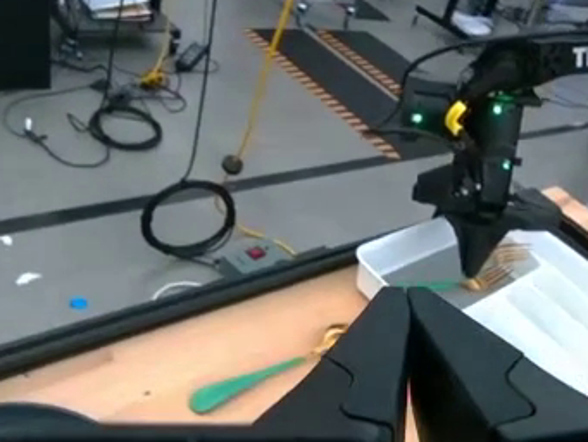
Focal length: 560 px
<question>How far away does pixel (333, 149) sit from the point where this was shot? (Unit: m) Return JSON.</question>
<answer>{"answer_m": 2.61}</answer>
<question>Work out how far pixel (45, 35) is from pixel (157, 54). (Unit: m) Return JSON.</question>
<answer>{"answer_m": 0.70}</answer>
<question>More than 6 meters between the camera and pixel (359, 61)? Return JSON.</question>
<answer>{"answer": false}</answer>
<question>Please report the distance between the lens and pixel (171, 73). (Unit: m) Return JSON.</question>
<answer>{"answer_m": 2.83}</answer>
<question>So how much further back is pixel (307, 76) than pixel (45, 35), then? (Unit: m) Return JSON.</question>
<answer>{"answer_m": 0.90}</answer>
